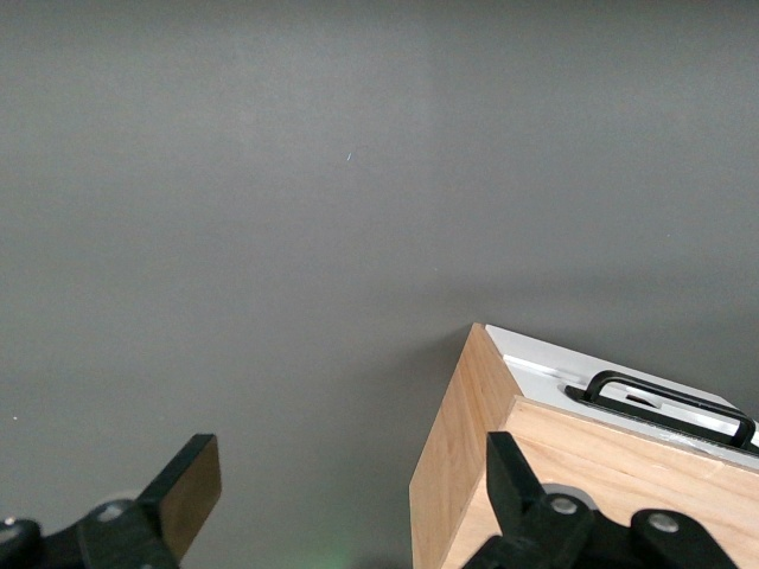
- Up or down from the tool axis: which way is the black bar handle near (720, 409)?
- It's down.
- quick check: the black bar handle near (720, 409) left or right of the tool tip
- Going by the photo, right.
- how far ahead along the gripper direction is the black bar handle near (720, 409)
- Close to 266 mm.
